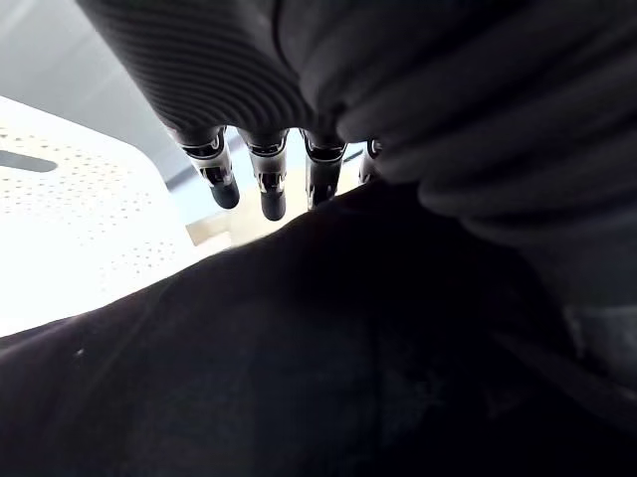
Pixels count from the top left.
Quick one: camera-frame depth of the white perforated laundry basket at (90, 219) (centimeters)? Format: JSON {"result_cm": 30.5}
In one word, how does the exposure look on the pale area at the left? Overexposed
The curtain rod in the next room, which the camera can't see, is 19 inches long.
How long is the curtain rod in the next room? 19 inches
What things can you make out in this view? Robot fingers, dark fabric, a white perforated container
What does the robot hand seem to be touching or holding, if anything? Dark fabric
